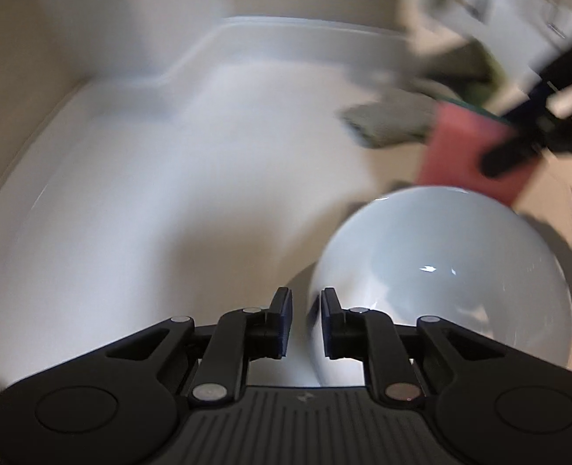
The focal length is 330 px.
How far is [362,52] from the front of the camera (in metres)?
0.36

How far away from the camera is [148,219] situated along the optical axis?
0.922 ft

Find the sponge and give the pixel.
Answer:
[466, 152]

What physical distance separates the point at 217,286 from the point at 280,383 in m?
0.09

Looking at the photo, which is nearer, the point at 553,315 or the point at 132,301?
the point at 553,315

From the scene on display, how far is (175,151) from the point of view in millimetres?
317

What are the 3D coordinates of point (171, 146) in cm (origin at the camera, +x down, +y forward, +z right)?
(-8.9, 32.3, -12.1)

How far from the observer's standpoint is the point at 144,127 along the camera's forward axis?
34.8 cm

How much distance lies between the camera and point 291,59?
369 mm

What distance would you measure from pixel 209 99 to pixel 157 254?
194 mm

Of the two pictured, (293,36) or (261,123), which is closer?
(261,123)

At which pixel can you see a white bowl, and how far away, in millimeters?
[444, 284], 193 millimeters

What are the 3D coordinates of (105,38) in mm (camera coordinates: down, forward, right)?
(-207, 272, -202)

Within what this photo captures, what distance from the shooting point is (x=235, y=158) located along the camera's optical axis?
0.986ft

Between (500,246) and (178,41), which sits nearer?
(500,246)

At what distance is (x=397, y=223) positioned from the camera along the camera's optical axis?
193 millimetres

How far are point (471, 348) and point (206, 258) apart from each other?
0.698 ft

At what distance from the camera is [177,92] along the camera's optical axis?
0.37 m

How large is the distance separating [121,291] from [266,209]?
0.14 m
